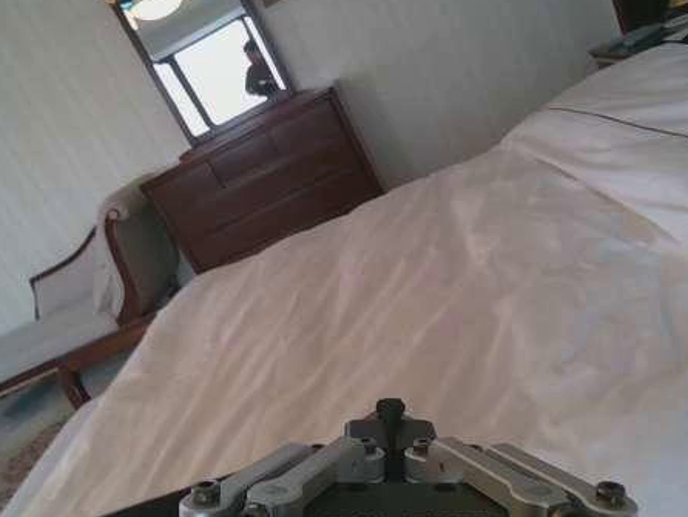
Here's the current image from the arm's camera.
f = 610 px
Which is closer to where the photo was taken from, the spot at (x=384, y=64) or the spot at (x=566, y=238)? spot at (x=566, y=238)
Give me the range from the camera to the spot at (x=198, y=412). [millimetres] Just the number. 1020
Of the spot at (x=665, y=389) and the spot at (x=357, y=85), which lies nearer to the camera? spot at (x=665, y=389)
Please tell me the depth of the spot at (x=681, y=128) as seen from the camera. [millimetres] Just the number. 947
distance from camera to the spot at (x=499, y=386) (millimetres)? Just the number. 727
